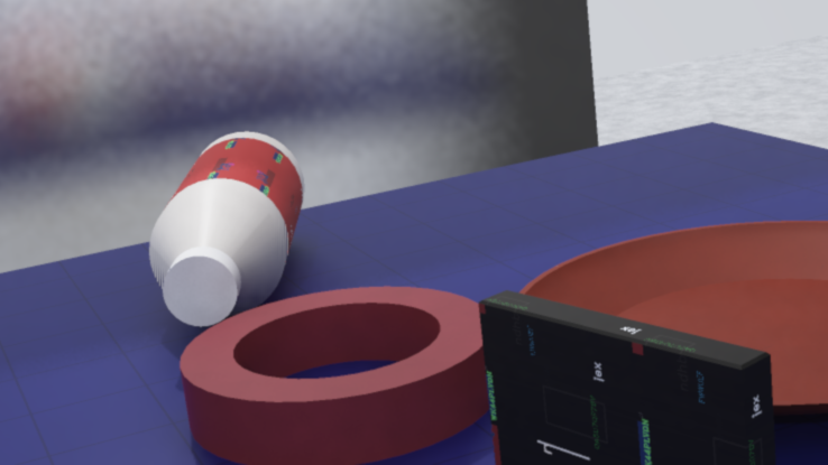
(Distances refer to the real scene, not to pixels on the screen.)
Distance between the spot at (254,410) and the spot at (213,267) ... 0.111 m
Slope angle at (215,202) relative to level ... 28°
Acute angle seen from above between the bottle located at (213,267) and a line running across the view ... 90°
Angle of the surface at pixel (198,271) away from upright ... 0°
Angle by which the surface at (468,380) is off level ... 90°
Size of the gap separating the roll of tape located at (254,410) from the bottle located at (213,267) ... 0.014 m
